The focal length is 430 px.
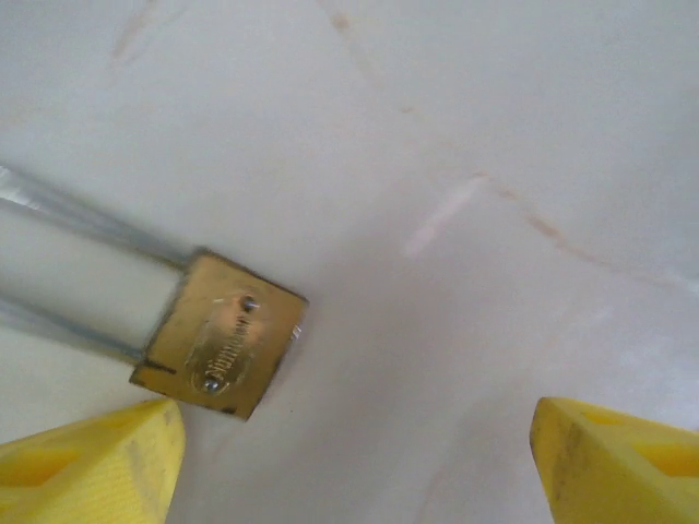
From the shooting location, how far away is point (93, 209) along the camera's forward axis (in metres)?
0.084

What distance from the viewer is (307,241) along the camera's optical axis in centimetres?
9.8

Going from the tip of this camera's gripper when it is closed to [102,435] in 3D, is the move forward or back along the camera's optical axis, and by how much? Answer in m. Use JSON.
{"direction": "back", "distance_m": 0.018}

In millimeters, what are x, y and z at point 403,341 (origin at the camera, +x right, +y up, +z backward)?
(14, -21, -113)

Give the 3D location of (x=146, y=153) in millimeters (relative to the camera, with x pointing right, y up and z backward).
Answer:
(-40, 21, -84)

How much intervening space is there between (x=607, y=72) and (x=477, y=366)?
0.086m

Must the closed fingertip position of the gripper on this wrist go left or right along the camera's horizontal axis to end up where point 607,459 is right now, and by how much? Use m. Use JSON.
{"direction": "right", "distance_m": 0.039}

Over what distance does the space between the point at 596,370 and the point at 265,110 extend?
128 millimetres

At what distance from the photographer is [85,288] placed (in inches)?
3.41

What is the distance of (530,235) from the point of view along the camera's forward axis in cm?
11.7

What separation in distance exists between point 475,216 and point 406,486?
8.0 centimetres

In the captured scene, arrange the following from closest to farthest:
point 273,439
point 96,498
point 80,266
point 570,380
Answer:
point 96,498, point 80,266, point 273,439, point 570,380

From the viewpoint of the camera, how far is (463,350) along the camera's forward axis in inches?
4.70

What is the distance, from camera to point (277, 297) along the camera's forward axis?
0.313ft

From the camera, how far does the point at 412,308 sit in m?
0.111

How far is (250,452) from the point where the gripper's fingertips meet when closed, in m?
0.032

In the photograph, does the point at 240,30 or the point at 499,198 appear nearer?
the point at 240,30

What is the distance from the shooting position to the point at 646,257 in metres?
0.132

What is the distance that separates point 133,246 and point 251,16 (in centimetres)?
5.2

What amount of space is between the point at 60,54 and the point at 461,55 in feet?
0.268

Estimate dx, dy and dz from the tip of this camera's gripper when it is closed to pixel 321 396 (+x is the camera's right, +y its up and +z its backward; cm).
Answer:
(-0.9, 0.0, -1.6)

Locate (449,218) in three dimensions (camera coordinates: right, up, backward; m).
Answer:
(0.025, 0.011, -0.108)

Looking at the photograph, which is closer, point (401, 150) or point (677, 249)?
point (401, 150)

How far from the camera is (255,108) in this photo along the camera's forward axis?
8.8 cm

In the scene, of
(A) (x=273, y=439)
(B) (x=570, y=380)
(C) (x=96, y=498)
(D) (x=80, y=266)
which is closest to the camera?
(C) (x=96, y=498)

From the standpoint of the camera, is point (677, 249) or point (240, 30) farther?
point (677, 249)

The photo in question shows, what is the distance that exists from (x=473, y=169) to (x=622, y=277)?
65 millimetres
